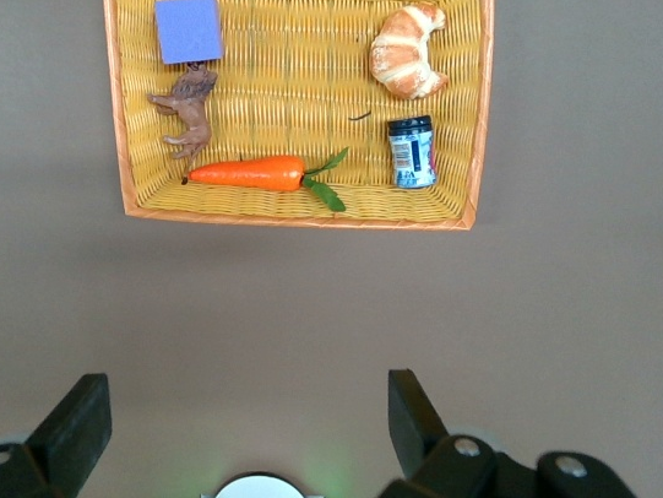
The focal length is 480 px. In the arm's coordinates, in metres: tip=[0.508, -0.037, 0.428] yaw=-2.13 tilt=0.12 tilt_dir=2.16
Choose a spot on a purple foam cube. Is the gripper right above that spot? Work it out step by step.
Purple foam cube: pixel (188, 22)
Going straight down, the gripper lands at: (286, 180)
Gap right in the picture: about -0.097 m
Gap up in the picture: about 0.168 m
Picture right, in the arm's axes = (cos(yaw), sin(yaw)) = (cos(-2.13), sin(-2.13)) = (-0.531, -0.848)
Picture up, in the arm's axes = (-sin(yaw), cos(yaw)) = (0.848, -0.531)
Move = gap right * picture right + gap up * picture up = -0.097 * (-0.531, -0.848) + 0.168 * (0.848, -0.531) = (0.194, -0.007) m
Goal = tip + move = (0.508, -0.037) + (0.194, -0.007) = (0.702, -0.044) m
Length of the move = sqrt(0.194^2 + (-0.007)^2) = 0.194 m
Lined up (within 0.02 m)? 0.194 >= 0.02, so no
